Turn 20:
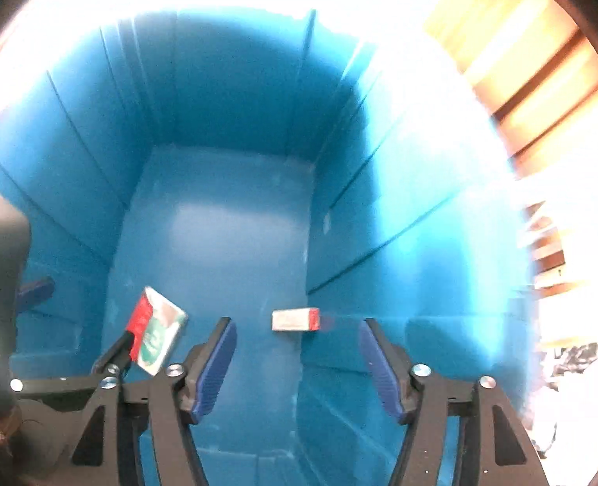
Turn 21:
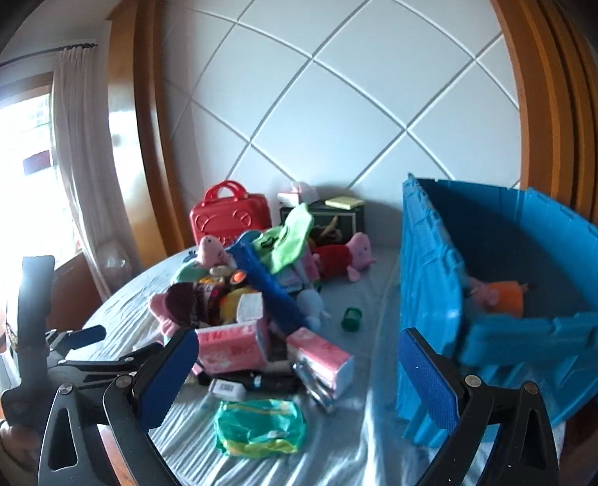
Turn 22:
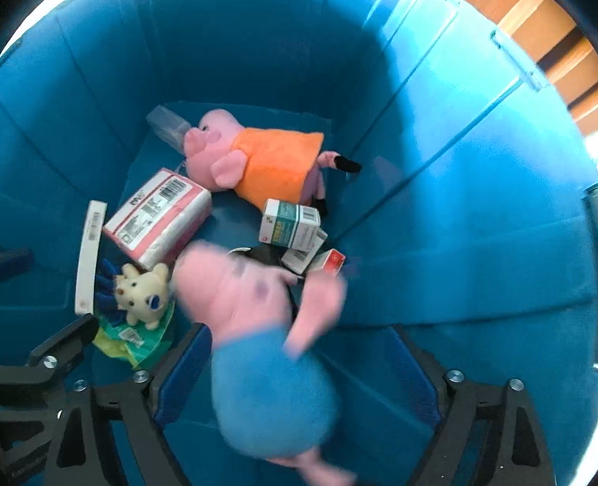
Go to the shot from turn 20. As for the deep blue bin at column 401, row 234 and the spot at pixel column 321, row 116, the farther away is the spot at pixel column 321, row 116.
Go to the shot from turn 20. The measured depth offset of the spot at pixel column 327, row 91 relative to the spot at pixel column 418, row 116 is 130 mm.
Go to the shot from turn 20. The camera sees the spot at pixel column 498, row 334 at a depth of 76 mm.
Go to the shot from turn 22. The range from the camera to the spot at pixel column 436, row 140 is 128 mm.
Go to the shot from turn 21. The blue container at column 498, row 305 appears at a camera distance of 403 mm.
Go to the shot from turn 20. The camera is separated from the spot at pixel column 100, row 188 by 242 mm.
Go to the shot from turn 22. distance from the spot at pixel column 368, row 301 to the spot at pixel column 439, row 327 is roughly 80 mm
